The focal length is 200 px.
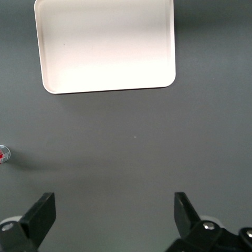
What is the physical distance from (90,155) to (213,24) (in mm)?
515

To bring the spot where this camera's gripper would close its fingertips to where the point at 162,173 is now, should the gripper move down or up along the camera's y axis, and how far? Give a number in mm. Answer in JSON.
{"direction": "down", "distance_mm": 92}

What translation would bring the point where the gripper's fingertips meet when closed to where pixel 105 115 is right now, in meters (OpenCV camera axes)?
(-0.049, -0.084, 0.443)

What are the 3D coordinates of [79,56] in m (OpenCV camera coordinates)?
(-0.132, -0.198, 0.574)

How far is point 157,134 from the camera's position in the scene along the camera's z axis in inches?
23.78

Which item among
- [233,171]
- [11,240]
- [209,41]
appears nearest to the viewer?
[11,240]

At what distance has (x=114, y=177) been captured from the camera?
0.621 m

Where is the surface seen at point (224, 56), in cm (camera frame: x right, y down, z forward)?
(28.0, -19.8, 57.6)

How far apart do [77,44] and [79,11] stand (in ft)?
0.284

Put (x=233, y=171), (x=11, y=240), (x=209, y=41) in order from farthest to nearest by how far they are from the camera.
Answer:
(x=233, y=171) → (x=209, y=41) → (x=11, y=240)

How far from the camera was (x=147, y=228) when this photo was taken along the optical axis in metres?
0.642

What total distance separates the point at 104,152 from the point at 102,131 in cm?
6.3

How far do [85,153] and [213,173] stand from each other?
39.6cm

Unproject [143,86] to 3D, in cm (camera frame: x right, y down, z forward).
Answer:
(4.9, -11.4, 58.5)

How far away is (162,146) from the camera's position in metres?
0.609

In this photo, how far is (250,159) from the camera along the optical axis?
614 millimetres

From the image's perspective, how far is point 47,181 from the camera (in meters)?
0.625

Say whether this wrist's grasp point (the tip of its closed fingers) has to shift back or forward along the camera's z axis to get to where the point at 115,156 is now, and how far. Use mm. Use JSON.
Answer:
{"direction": "forward", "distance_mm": 458}

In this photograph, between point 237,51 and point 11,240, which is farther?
point 237,51

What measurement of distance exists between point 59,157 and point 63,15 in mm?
410

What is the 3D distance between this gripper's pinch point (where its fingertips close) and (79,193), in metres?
0.516

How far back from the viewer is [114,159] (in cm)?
61.4

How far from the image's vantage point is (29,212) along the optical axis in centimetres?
11.4

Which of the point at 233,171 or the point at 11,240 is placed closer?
the point at 11,240

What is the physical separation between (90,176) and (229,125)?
17.57 inches

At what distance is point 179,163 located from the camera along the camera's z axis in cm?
61.5
